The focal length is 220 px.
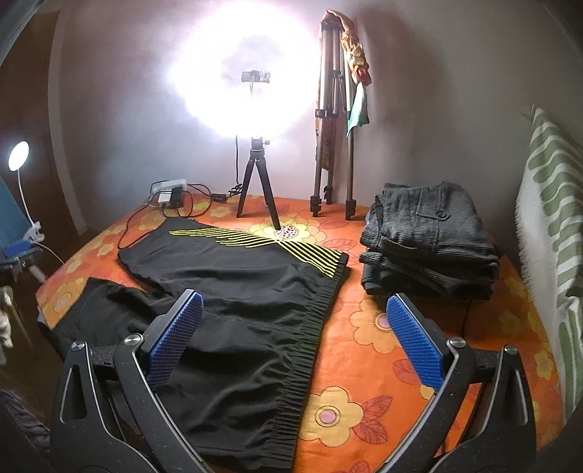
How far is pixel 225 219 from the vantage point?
557 mm

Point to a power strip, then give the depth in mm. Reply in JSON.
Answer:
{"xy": [176, 183], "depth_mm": 650}

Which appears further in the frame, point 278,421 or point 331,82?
point 331,82

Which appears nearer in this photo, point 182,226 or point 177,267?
point 177,267

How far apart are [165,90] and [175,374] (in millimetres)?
741

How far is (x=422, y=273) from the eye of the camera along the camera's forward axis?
0.27 m

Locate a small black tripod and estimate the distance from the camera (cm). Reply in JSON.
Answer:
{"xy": [264, 181], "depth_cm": 47.5}

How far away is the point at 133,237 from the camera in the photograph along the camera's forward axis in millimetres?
518

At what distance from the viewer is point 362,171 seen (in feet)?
1.82

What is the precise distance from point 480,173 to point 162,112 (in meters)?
0.96

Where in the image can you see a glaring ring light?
(240, 73)

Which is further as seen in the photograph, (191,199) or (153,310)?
(191,199)

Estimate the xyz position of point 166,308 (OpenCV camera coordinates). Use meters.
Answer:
(-0.199, 0.122, 0.300)

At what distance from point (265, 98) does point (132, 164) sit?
656 millimetres

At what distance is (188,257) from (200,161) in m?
0.35

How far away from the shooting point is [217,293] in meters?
0.34

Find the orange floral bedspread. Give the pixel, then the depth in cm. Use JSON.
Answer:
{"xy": [368, 349], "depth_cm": 26.2}

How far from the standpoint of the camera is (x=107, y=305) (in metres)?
0.31

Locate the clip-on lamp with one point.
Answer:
(18, 155)

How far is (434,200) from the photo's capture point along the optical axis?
1.198 ft

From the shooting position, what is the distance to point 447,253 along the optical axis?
25.3 centimetres

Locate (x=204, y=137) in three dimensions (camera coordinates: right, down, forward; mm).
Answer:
(-263, -278, 592)
